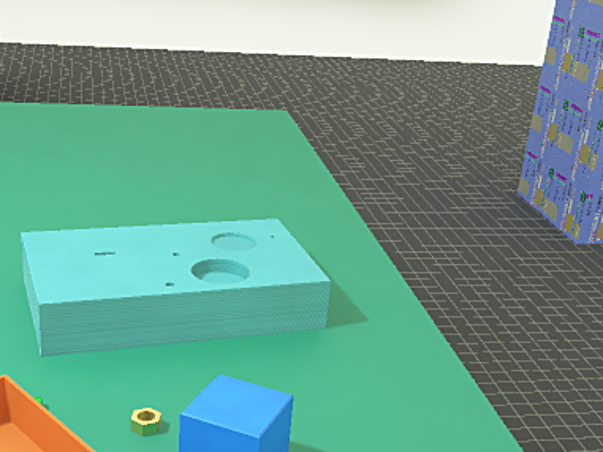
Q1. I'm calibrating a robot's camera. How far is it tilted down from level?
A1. 22 deg

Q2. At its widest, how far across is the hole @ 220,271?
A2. 4.3 cm

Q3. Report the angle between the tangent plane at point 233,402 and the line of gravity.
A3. 90 deg

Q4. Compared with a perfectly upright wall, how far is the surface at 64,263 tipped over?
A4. 90 deg

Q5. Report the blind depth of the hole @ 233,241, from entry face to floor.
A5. 0.3 cm

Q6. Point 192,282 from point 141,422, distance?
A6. 13.4 cm

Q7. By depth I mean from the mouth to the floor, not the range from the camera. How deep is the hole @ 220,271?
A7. 1.1 cm

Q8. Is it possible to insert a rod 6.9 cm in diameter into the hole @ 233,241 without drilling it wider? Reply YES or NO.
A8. NO

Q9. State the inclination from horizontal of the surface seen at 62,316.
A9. 90 deg

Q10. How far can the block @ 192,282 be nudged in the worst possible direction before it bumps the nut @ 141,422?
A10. 8.8 cm

